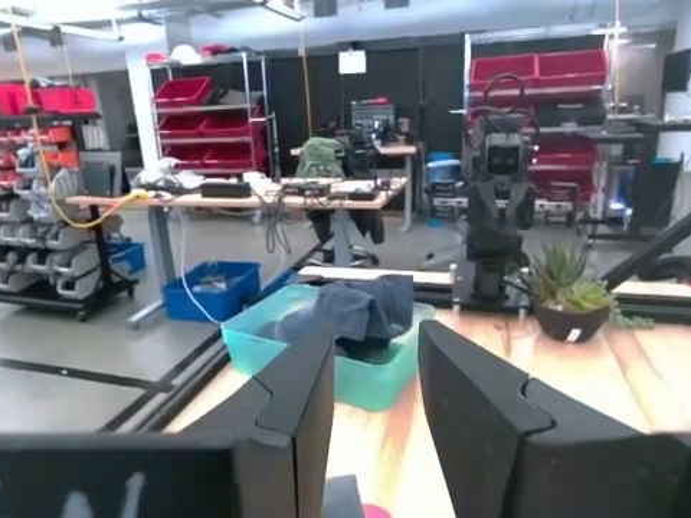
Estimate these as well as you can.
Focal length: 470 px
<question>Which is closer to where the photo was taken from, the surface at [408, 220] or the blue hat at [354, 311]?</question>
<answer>Between the surface at [408, 220] and the blue hat at [354, 311], the one that comes first in depth is the blue hat at [354, 311].</answer>
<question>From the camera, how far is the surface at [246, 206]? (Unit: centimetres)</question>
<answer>The surface at [246, 206] is at a depth of 229.9 cm.</answer>
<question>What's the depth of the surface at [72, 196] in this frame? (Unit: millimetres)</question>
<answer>The surface at [72, 196] is at a depth of 2686 mm.</answer>
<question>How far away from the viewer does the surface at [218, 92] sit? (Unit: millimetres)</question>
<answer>The surface at [218, 92] appears at a camera distance of 4865 mm.</answer>
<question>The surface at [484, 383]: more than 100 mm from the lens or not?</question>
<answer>no</answer>
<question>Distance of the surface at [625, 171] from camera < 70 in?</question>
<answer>no</answer>
